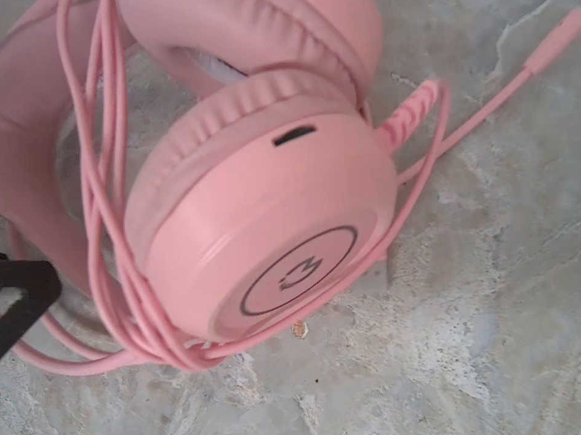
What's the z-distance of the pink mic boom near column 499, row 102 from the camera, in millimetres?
around 205 millimetres
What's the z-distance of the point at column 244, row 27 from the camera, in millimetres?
around 132 millimetres
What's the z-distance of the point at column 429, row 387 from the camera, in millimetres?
around 182 millimetres
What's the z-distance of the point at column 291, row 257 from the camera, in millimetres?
around 120 millimetres
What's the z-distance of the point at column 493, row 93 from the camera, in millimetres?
around 208 millimetres
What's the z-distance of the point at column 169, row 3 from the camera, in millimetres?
around 137 millimetres
